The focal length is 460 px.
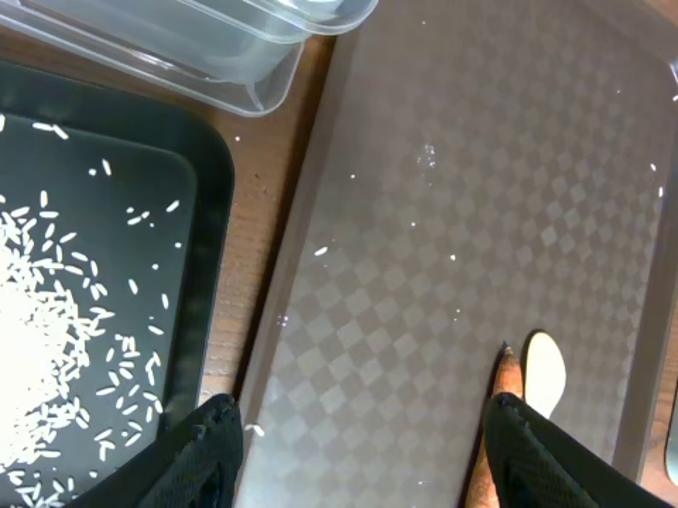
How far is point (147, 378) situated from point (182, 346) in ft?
0.07

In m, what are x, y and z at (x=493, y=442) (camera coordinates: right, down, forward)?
(0.031, 0.038, 0.090)

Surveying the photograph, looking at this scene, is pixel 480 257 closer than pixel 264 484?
No

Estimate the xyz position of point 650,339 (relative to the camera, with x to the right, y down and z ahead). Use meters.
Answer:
(0.235, 0.065, 0.333)

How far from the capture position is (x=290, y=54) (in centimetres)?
22.0

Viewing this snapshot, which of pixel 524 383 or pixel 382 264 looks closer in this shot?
pixel 382 264

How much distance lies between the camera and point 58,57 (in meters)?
0.19

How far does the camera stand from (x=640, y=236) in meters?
0.33

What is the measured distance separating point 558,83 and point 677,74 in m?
0.13

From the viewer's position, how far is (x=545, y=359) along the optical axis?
29.2 centimetres

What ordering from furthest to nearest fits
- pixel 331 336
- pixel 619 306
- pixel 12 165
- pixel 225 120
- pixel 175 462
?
pixel 619 306 > pixel 331 336 > pixel 225 120 > pixel 12 165 > pixel 175 462

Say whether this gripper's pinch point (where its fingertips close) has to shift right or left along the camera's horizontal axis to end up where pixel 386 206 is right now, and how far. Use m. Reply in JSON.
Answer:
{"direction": "right", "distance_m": 0.023}

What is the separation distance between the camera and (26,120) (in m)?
0.19

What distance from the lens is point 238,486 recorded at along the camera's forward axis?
226 mm

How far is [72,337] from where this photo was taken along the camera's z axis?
197 mm

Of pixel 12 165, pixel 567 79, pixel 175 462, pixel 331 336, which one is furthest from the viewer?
pixel 567 79

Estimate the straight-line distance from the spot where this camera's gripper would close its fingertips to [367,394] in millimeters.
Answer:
162

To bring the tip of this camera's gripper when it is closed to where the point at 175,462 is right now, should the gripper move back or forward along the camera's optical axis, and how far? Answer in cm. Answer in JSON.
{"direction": "back", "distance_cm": 3.0}

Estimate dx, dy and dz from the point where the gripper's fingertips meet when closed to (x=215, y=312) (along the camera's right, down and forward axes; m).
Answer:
(-0.062, -0.006, 0.126)

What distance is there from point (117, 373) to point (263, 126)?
0.13m

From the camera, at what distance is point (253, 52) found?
0.21 m

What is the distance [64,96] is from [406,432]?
0.756 feet

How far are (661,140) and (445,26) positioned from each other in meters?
0.21

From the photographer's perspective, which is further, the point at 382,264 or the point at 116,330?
the point at 382,264

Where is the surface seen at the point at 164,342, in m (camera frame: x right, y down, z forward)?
(-0.079, 0.040, 0.211)

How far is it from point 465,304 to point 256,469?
0.15 m

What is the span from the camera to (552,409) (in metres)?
0.30
